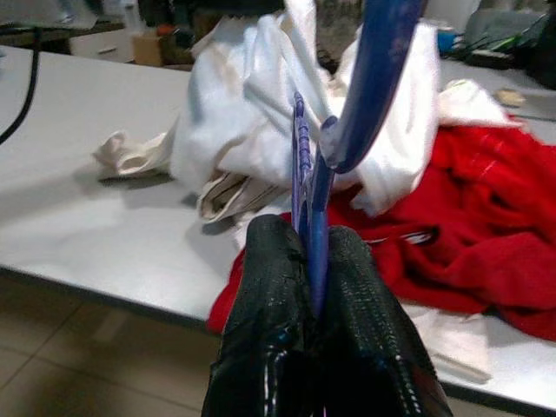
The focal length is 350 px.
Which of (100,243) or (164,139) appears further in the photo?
(164,139)

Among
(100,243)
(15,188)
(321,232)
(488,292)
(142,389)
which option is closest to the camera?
(321,232)

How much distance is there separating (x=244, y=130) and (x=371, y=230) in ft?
0.409

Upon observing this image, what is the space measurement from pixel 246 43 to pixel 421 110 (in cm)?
16.3

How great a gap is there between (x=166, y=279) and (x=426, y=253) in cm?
19.7

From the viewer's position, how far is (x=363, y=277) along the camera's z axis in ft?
0.215

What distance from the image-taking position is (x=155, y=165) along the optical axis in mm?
404

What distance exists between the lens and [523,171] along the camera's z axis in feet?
0.998

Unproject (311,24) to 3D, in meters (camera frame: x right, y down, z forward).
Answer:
(0.026, -0.136, 0.260)

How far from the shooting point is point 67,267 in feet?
0.931

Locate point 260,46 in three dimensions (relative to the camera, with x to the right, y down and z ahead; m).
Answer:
(-0.013, -0.121, 0.264)

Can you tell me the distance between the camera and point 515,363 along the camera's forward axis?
0.804 ft

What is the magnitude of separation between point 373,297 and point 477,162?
0.313m

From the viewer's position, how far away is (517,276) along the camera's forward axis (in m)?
0.256

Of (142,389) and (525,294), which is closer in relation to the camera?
(525,294)

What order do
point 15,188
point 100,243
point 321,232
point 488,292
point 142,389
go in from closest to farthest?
point 321,232
point 488,292
point 100,243
point 15,188
point 142,389

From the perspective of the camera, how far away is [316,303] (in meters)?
0.066

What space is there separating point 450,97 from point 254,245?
0.385 m

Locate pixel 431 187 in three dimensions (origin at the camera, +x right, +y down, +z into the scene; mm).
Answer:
(140, -18, 317)

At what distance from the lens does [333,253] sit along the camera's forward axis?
2.87 inches

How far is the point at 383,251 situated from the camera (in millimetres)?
251

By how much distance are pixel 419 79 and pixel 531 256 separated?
174mm

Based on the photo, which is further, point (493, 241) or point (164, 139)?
point (164, 139)
